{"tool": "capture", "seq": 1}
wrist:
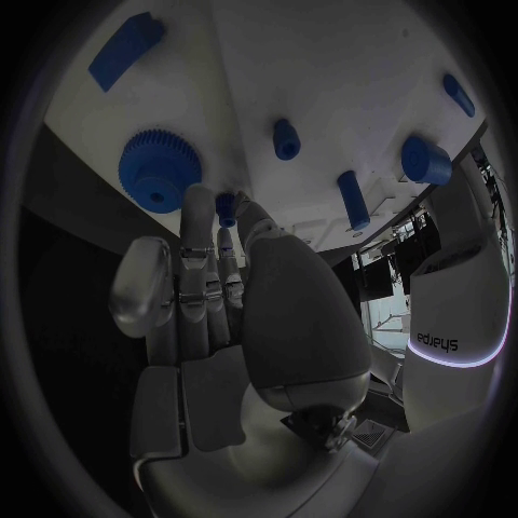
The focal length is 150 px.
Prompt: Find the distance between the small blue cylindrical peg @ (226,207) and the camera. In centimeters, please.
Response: 12.7

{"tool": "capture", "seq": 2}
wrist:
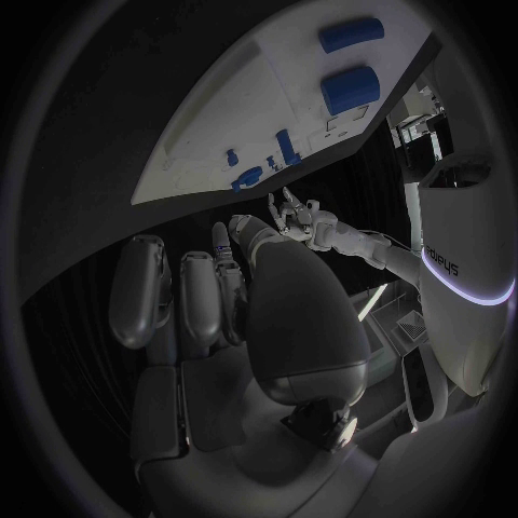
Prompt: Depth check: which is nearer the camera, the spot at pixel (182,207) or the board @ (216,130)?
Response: board @ (216,130)

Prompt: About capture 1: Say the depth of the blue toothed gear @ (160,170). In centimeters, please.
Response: 7.1

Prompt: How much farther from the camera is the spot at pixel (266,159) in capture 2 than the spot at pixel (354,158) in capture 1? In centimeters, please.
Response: 19.4

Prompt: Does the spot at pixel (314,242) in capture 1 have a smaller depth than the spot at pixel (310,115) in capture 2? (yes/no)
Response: no

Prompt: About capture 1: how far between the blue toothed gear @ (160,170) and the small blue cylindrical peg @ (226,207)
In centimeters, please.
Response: 6.5

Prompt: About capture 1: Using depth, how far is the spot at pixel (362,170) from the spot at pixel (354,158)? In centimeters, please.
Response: 2.1

